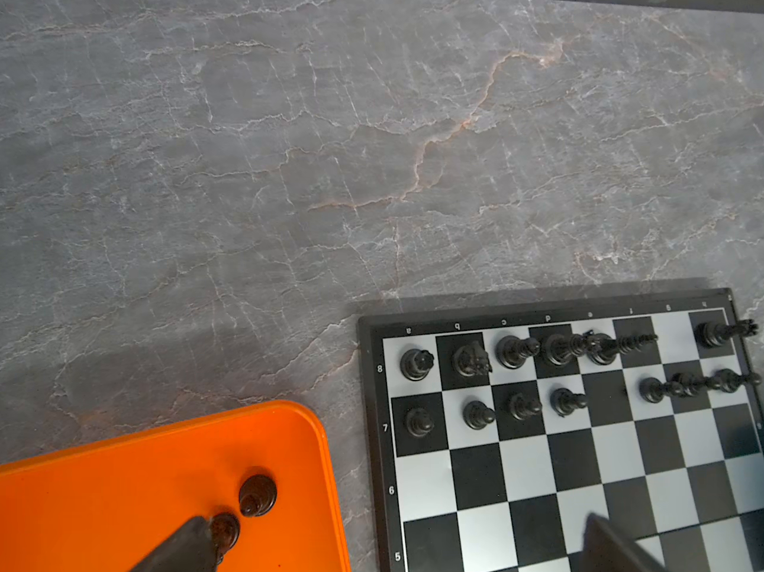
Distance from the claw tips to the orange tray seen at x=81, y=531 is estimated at 20.2 centimeters.
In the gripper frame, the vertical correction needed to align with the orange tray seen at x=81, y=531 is 9.8 centimeters down.
